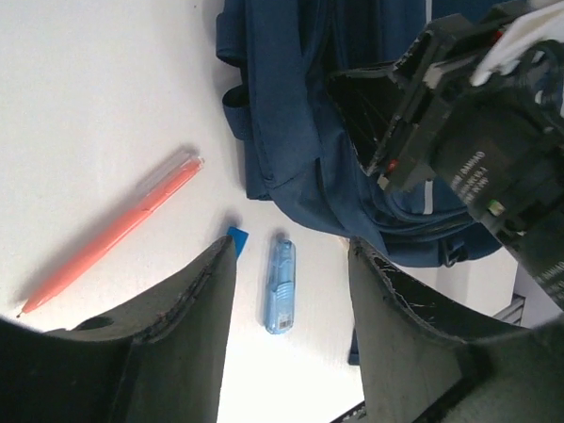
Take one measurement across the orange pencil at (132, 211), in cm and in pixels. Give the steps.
Actual size ≈ 14.2 cm
Edge pixels: (20, 312), (195, 156)
Apparent size = √((195 − 20)² + (312 − 156)²) = 234 px
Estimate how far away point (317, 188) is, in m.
0.308
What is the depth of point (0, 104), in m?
0.211
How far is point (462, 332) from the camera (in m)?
0.063
